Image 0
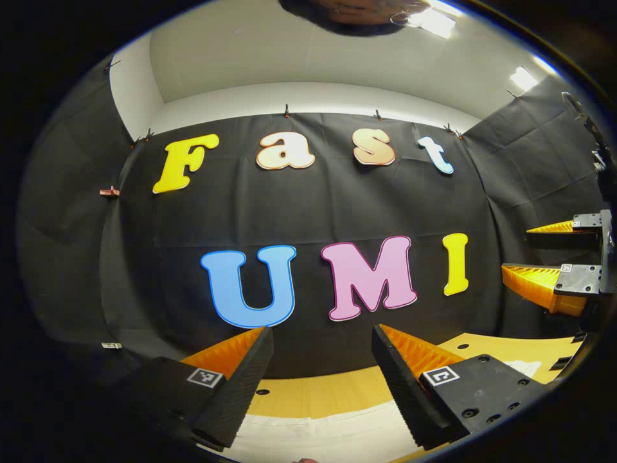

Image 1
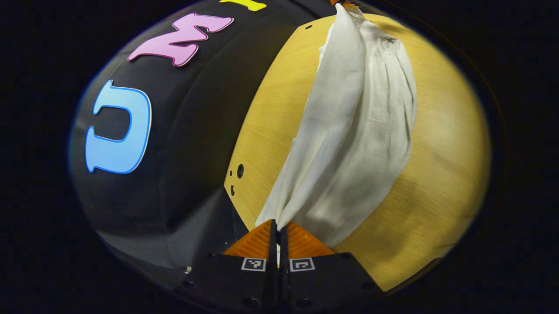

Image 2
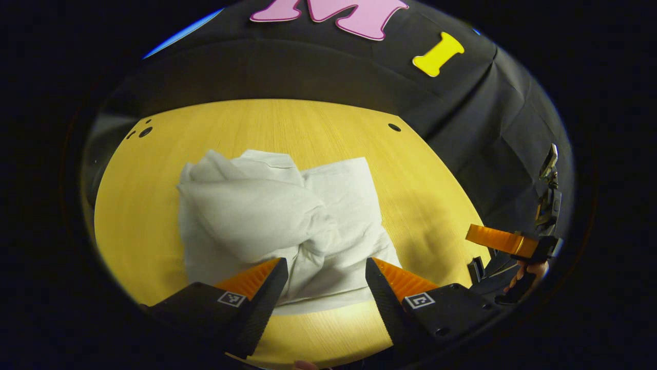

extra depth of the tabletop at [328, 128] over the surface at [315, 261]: 217 mm
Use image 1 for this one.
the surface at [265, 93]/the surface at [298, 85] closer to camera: the surface at [298, 85]
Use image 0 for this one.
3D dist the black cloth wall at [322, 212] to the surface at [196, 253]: 498 mm
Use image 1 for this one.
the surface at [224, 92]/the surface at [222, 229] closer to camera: the surface at [224, 92]
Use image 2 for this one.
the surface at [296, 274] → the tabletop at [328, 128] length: 371 mm
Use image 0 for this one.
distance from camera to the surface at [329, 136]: 813 mm
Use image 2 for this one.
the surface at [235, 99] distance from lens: 392 mm
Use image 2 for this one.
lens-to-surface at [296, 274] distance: 164 mm
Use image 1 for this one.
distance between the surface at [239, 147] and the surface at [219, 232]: 468 mm
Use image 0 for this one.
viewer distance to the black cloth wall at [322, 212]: 741 mm
